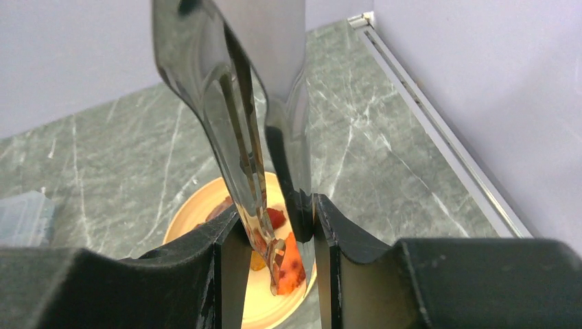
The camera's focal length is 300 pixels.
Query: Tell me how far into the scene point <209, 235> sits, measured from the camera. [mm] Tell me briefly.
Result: It's about 92 millimetres away.
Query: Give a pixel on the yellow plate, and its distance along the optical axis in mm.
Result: <200, 206>, 402 millimetres
